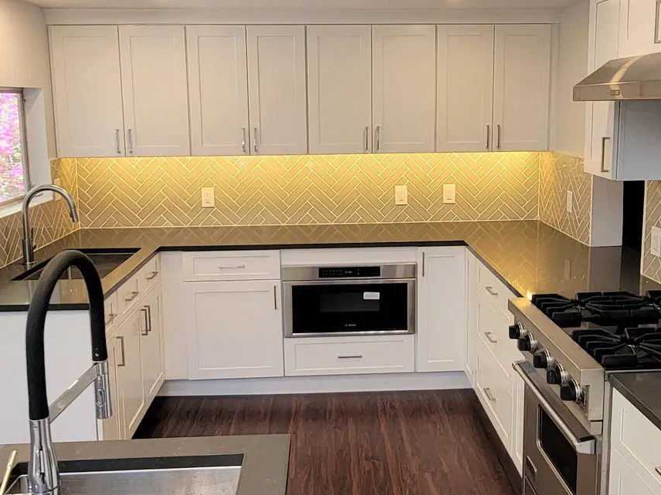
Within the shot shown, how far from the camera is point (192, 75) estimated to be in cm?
404

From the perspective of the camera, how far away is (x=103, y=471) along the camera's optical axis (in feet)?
5.26

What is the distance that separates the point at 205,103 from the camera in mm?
4071

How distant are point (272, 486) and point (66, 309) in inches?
68.4

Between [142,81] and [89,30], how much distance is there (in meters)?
0.40

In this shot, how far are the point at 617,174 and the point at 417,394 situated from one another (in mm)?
1989

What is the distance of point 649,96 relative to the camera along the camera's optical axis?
6.59 feet

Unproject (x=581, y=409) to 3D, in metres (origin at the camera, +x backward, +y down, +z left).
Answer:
(-2.12, 0.50, -0.78)

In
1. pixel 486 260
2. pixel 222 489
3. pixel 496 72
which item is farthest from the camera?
pixel 496 72

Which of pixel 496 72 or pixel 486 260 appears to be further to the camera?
pixel 496 72

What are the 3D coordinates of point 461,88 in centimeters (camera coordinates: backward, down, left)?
(-407, -96, -79)

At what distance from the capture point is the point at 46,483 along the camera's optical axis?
1084mm

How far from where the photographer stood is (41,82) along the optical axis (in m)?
3.90

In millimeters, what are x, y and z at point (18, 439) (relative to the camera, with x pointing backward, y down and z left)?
(-3079, 824, 1340)

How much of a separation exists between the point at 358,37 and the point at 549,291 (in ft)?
6.56

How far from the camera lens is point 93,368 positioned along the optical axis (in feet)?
3.98

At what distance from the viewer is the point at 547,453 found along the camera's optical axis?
2.52 m

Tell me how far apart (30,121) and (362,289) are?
2132 mm

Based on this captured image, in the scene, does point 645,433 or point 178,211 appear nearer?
point 645,433

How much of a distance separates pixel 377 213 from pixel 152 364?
1.66 m

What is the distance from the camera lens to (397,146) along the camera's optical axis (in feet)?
13.6

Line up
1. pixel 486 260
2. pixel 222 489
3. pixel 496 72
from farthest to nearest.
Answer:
1. pixel 496 72
2. pixel 486 260
3. pixel 222 489

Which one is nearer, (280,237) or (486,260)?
(486,260)
